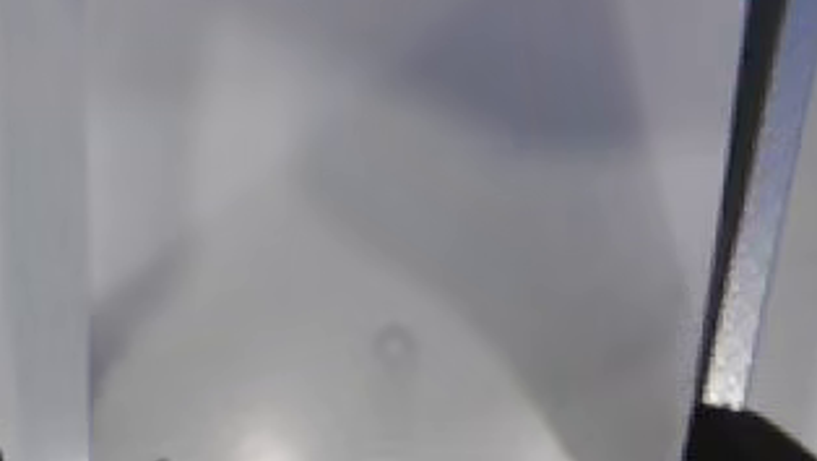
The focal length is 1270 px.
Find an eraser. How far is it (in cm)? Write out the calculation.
Position in the image: (409, 277)
Edges: (91, 272), (704, 303)
Apparent size = √((704 − 91)² + (303 − 272)²) = 614 px
True size ≈ 6.0 cm
Distance from the camera = focal length × true size / apparent size = 1270 × 6.0 / 614 = 12.4 cm
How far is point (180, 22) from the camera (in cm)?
11.8
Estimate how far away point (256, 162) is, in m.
0.120
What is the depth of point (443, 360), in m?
0.126
